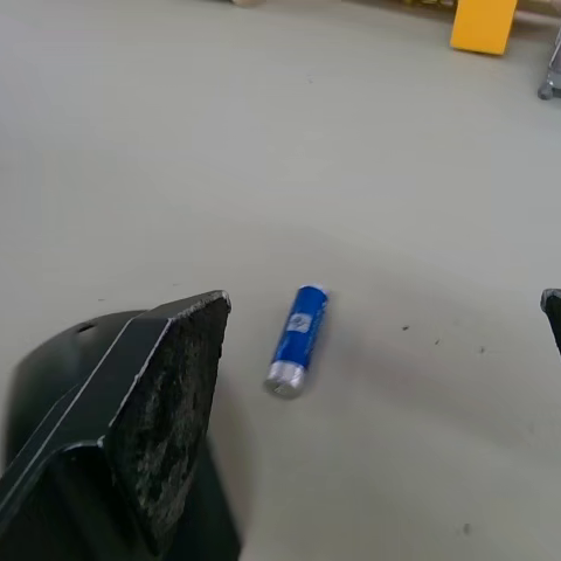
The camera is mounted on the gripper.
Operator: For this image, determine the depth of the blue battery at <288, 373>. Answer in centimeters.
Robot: Estimated at 16.1 centimeters.
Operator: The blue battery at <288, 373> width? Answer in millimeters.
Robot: About 12 millimeters across.
